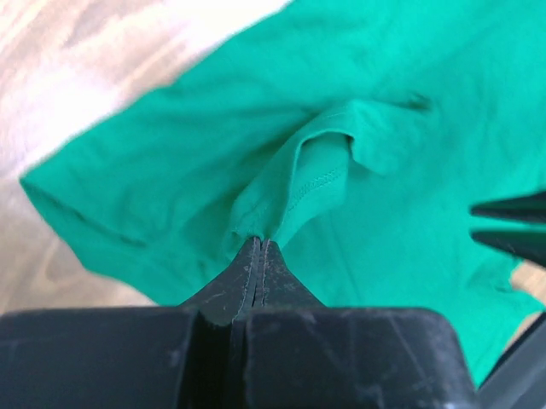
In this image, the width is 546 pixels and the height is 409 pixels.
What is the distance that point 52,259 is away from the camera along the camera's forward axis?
18.8cm

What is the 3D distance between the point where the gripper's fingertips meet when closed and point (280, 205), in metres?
0.021

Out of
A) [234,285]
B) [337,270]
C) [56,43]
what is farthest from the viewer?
[337,270]

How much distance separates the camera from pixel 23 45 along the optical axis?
15.7cm

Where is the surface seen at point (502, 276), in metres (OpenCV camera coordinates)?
(0.218, 0.064, 0.316)

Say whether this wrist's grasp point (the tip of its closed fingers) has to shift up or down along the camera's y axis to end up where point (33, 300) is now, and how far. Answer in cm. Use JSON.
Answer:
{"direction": "down", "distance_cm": 3.6}

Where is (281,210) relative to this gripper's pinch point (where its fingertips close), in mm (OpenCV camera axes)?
(9, -15, 7)

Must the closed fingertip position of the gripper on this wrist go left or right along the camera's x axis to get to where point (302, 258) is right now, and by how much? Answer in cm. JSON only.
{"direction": "right", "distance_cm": 2.5}

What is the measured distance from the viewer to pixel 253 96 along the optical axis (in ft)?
0.635

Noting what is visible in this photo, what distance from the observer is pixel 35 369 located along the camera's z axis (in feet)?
0.099

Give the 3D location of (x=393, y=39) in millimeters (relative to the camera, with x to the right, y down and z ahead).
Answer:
(77, -110, 215)

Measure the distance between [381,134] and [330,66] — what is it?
5.6 centimetres

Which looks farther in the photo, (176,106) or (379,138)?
(379,138)

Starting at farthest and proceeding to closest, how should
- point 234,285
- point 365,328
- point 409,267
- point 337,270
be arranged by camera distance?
point 409,267
point 337,270
point 234,285
point 365,328

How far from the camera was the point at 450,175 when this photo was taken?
267 mm

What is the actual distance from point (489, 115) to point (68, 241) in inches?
12.18

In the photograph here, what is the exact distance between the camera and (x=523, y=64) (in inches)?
10.21

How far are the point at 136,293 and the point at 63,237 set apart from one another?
0.056 meters

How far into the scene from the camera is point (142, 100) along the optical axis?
0.565 feet

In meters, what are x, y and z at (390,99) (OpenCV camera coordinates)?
(0.079, -0.075, 0.228)

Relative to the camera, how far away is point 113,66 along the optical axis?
0.171 metres

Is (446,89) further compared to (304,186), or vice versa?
(446,89)

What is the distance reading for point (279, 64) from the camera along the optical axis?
195mm

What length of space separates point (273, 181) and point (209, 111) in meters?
0.059

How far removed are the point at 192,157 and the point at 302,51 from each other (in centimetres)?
9.1

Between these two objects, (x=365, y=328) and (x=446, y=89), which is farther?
(x=446, y=89)

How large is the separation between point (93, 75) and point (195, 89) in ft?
0.170
